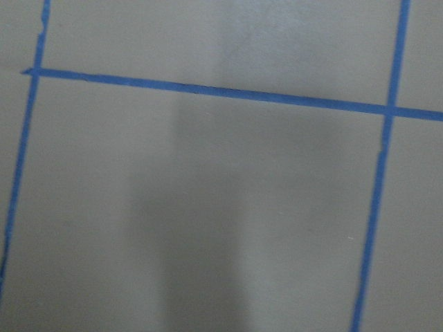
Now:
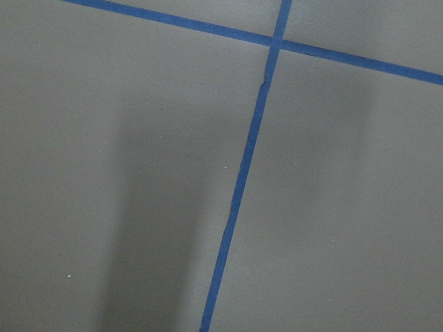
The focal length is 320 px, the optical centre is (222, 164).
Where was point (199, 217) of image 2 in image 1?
[327, 291]
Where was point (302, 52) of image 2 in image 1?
[414, 116]
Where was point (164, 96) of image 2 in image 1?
[279, 173]
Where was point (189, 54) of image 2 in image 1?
[299, 129]
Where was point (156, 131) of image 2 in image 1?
[274, 208]
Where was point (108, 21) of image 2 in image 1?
[215, 105]
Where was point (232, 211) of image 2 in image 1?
[362, 282]
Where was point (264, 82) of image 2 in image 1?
[378, 149]
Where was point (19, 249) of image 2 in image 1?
out of view
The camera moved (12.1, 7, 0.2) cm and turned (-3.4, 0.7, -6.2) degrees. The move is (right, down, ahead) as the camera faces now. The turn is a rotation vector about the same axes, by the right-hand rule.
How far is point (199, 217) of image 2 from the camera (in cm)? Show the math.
Same point in image 1: (327, 291)
Lens distortion: small
Without the rotation = (327, 291) rotated by (3.4, -0.7, 6.2) degrees = (307, 279)
Disparity in x = 307 - 199 = 108 px
Pixels from centre = 307 - 222 = 85 px
Depth = (focal length * move right - pixels from centre * move ahead) / disparity = (320 * 12.1 - 85 * 0.2) / 108 = (3872 - 17) / 108 = 3855 / 108 = 35.7 cm
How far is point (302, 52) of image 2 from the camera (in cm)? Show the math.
Same point in image 1: (414, 116)
Lens distortion: small
Without the rotation = (414, 116) rotated by (3.4, -0.7, 6.2) degrees = (415, 118)
Disparity in x = 415 - 302 = 113 px
Pixels from centre = 415 - 222 = 193 px
Depth = (focal length * move right - pixels from centre * move ahead) / disparity = (320 * 12.1 - 193 * 0.2) / 113 = (3872 - 38.6) / 113 = 3833.4 / 113 = 33.9 cm
